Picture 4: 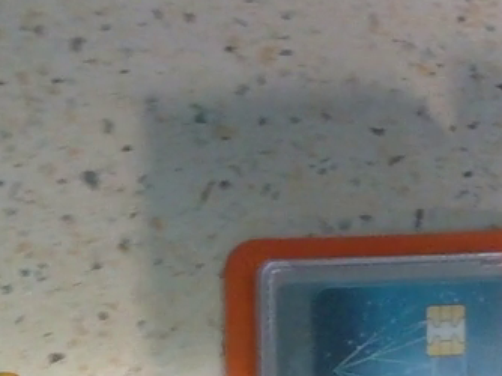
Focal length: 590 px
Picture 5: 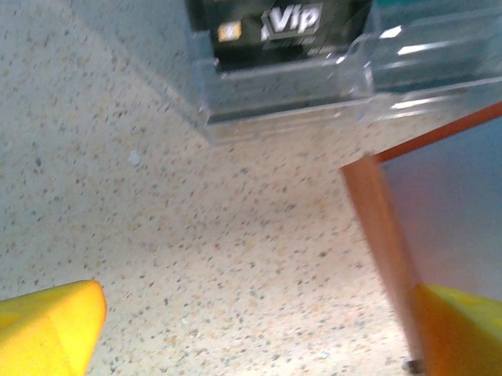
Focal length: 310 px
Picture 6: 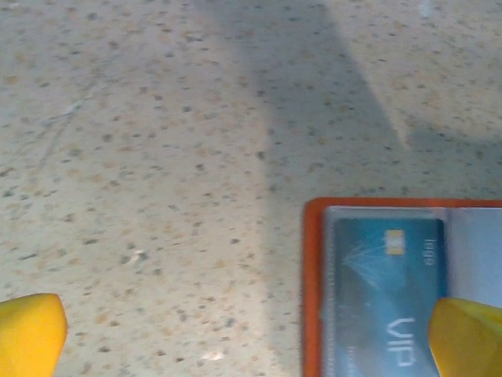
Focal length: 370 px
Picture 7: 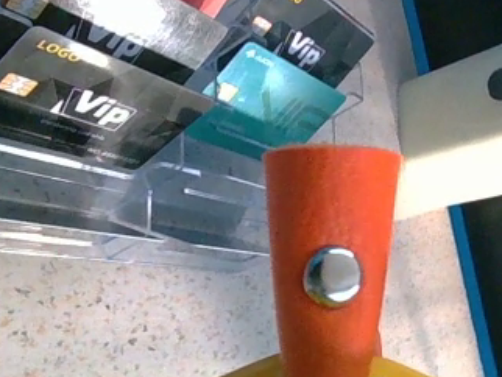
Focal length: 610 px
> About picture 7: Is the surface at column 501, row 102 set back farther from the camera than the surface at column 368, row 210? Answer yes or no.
Yes.
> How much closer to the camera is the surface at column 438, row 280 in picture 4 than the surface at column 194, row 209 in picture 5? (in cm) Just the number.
7.6
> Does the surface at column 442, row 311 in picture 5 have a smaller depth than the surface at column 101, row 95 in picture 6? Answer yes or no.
Yes.
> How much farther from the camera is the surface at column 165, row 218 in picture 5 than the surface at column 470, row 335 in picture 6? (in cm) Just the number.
11.8
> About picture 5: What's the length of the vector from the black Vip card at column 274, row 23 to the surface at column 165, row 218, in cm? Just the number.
13.2
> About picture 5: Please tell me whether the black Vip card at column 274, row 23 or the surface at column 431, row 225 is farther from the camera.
black Vip card at column 274, row 23
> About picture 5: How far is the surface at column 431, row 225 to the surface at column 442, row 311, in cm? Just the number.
3.7
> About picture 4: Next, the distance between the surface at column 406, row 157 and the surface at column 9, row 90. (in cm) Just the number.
8.7
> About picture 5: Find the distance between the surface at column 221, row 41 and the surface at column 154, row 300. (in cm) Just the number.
15.9
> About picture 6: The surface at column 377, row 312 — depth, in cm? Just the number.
16.4
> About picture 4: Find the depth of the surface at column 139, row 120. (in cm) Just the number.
13.0
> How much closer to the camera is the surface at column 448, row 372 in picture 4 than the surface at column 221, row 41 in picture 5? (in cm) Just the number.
4.0
